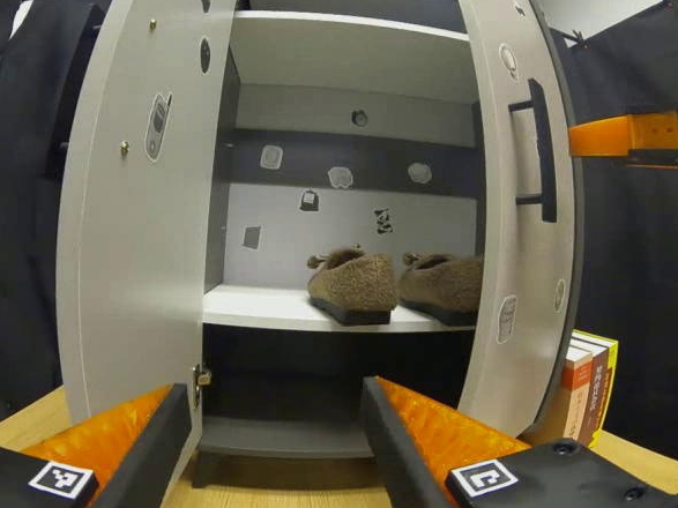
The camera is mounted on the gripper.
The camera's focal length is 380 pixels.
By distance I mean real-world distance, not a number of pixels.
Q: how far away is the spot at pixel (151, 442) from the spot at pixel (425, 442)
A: Just about 3.4 in.
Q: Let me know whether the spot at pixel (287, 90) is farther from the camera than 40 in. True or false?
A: False.
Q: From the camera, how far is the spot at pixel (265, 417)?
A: Approximately 20.6 in.
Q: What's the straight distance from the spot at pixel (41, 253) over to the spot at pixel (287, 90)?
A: 29.7 in
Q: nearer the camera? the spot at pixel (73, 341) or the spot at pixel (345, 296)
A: The spot at pixel (73, 341) is nearer the lens.
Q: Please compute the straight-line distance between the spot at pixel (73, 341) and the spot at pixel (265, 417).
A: ~17.9 in
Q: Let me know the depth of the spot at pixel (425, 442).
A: 4.0 in or so.
